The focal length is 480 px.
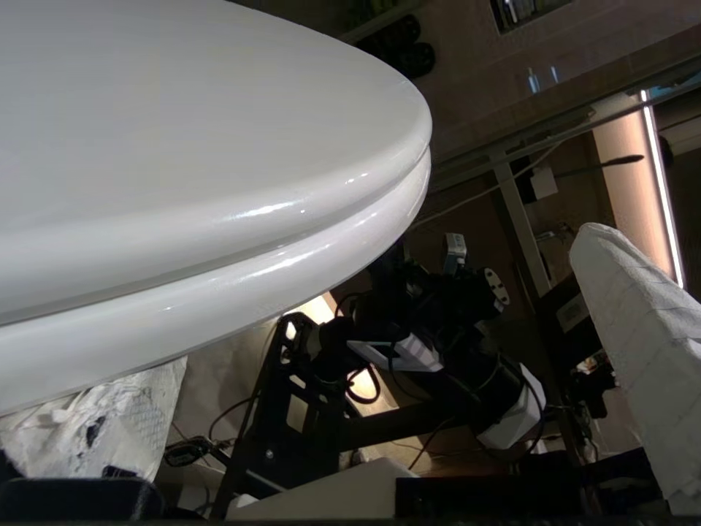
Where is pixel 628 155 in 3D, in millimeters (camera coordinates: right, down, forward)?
(773, -299, 1322)

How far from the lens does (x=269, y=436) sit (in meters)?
0.585

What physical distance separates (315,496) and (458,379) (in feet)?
0.946

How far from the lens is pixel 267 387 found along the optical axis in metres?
0.620

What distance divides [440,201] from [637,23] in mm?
705

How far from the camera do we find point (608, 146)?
1329 mm

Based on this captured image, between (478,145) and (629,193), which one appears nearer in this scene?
(478,145)

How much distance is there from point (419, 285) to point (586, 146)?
1.023m

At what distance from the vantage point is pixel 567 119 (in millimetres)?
969

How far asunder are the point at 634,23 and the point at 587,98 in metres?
0.479

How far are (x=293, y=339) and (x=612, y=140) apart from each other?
112.6cm

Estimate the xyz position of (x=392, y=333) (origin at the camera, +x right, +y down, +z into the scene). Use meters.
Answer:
(0.052, 0.090, 0.606)

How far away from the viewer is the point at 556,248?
1475mm

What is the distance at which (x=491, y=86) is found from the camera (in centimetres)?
135.2

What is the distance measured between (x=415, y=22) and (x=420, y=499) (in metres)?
1.294

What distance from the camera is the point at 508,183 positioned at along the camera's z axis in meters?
1.157

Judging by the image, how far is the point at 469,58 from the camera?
1333 millimetres

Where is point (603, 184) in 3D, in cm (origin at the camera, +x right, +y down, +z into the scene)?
(74.0, -23.0, 139.1)

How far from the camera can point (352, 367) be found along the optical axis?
66.2cm
